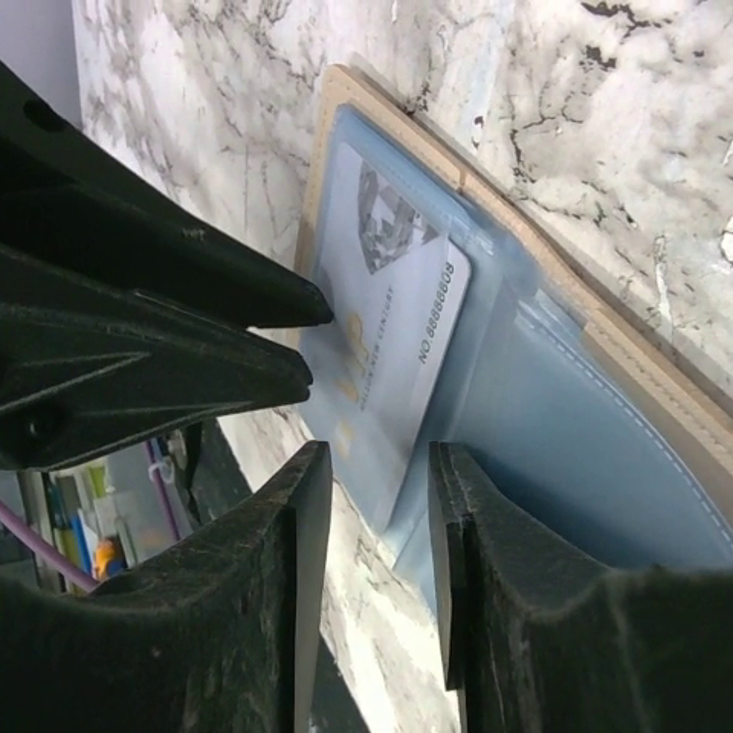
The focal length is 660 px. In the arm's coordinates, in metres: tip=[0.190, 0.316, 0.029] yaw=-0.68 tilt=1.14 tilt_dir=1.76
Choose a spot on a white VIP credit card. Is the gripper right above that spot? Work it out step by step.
White VIP credit card: pixel (391, 271)
Going straight down, the gripper lands at: (416, 445)
Offset right in the picture ~ -0.006 m
Offset up in the picture ~ 0.039 m
Picture right, in the arm's axes = (cos(yaw), sin(yaw)) = (cos(-0.68), sin(-0.68)) = (0.778, -0.629)
Picture up, in the arm's axes = (-sin(yaw), cos(yaw)) = (0.629, 0.778)
Move = offset right * picture right + offset up * picture up = -0.006 * (0.778, -0.629) + 0.039 * (0.629, 0.778) = (0.020, 0.034) m
Target = tip + move = (0.190, 0.316) + (0.020, 0.034) = (0.210, 0.350) m
Distance to move = sqrt(0.020**2 + 0.034**2) = 0.039 m
Lined up (within 0.02 m)? 0.039 >= 0.02, so no
